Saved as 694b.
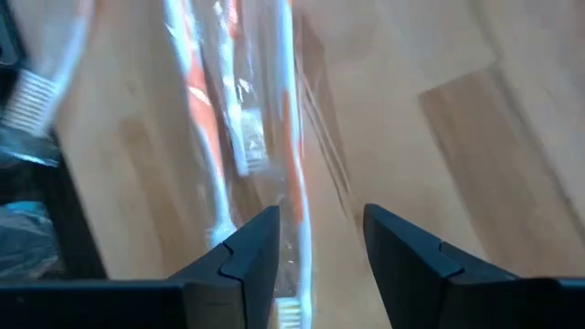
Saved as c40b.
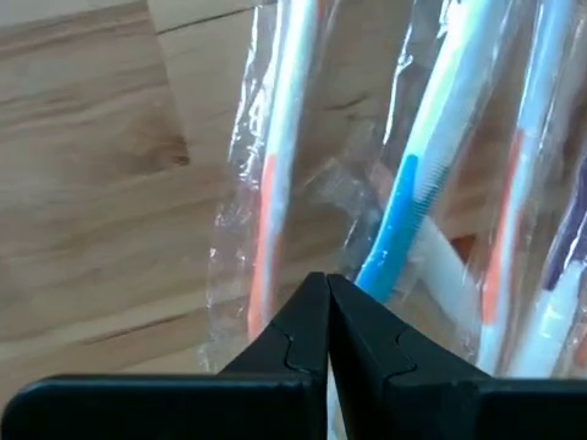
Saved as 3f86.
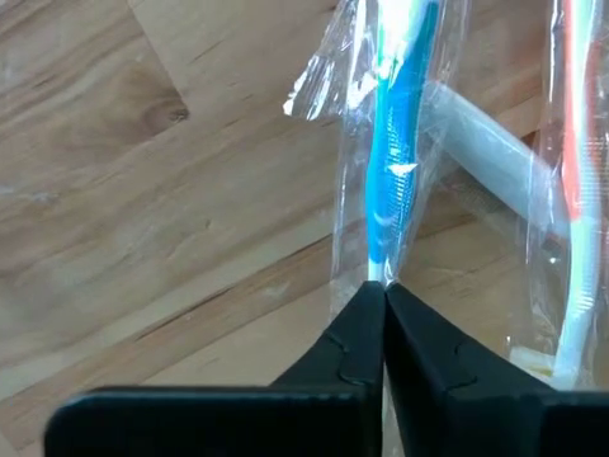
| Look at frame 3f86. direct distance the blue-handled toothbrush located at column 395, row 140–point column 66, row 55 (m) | 0.084 |
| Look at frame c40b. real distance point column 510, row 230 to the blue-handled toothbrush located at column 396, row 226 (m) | 0.043 |
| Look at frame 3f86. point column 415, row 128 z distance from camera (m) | 0.096 |
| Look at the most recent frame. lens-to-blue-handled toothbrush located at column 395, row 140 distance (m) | 0.098 |
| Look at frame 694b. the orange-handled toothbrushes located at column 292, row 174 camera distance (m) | 0.144 |
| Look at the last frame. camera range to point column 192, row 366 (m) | 0.121 |
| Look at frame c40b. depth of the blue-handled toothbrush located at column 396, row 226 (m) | 0.113 |
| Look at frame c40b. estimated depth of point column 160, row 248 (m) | 0.116 |
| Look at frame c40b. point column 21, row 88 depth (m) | 0.099 |
